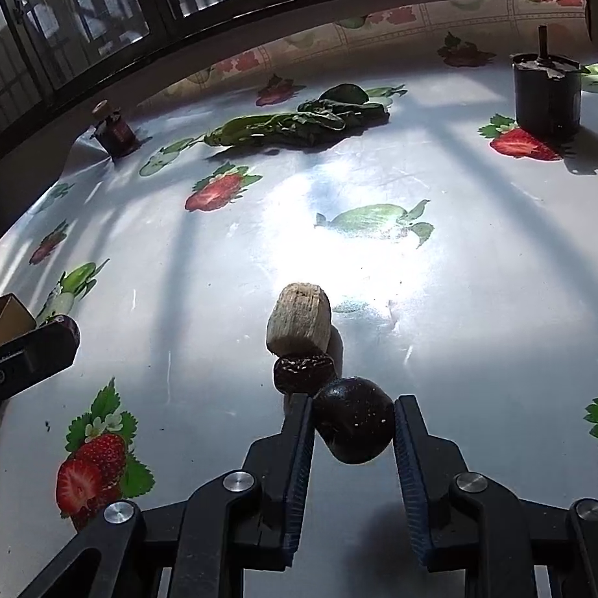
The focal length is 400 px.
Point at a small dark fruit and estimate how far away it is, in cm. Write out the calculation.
Position in the image: (353, 414)
Edges: (332, 381), (379, 453)
Size in the image = √((379 - 332)² + (453 - 381)²) = 86 px
True size ≈ 2.7 cm
Distance = focal length · true size / size in the image = 400 · 2.7 / 86 = 12.6 cm
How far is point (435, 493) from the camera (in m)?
0.08
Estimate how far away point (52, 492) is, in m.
0.16
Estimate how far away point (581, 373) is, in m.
0.14
